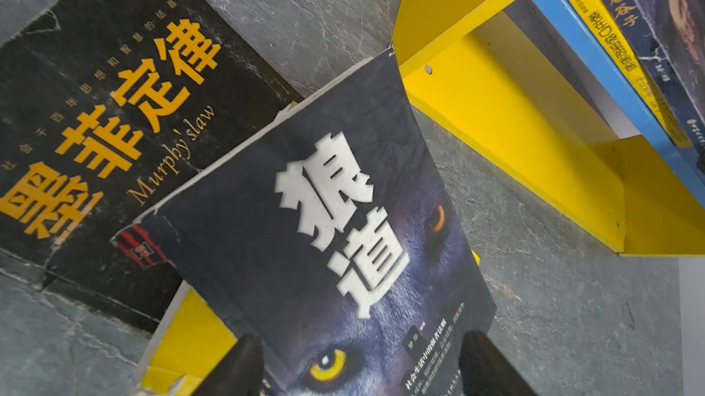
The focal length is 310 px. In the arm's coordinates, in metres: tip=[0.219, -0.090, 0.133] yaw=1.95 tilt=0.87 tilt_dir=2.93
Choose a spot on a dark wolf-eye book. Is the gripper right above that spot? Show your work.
Dark wolf-eye book: at (315, 238)
Where the gripper would land: (277, 319)
Offset right in the image ~ 0.017 m
Offset up in the image ~ 0.035 m
Image right, in the arm's axes = (cos(yaw), sin(yaw)) = (cos(1.95), sin(1.95)) = (-0.370, 0.929)
Image up, in the arm's axes = (-sin(yaw), cos(yaw)) = (-0.929, -0.370)
Move = offset right * image right + offset up * image up = 0.017 * (-0.370, 0.929) + 0.035 * (-0.929, -0.370) = (-0.039, 0.003) m
Goal = tip + move = (0.219, -0.090) + (-0.039, 0.003) = (0.180, -0.087) m
Length of the move = sqrt((-0.039)**2 + 0.003**2) = 0.039 m
Lined up (within 0.02 m)? 0.039 >= 0.02, so no
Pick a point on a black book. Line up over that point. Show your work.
Black book: at (75, 118)
Where the gripper would land: (277, 319)
Offset right in the image ~ -0.087 m
Offset up in the image ~ 0.084 m
Image right, in the arm's axes = (cos(yaw), sin(yaw)) = (cos(1.95), sin(1.95)) = (-0.370, 0.929)
Image up, in the arm's axes = (-sin(yaw), cos(yaw)) = (-0.929, -0.370)
Move = offset right * image right + offset up * image up = -0.087 * (-0.370, 0.929) + 0.084 * (-0.929, -0.370) = (-0.046, -0.112) m
Goal = tip + move = (0.219, -0.090) + (-0.046, -0.112) = (0.173, -0.202) m
Length of the move = sqrt((-0.046)**2 + (-0.112)**2) = 0.121 m
Lined up already (within 0.02 m)? 0.121 >= 0.02, so no
